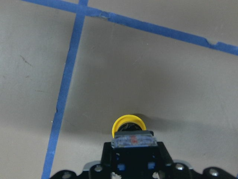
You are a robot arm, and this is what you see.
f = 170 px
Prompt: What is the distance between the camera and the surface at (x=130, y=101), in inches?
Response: 8.2

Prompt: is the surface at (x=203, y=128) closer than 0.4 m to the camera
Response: yep

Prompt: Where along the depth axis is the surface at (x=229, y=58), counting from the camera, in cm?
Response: 20.5

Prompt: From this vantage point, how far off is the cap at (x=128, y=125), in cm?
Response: 18.4

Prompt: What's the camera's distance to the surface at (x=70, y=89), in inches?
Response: 8.1

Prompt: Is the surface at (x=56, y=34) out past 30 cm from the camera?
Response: nope

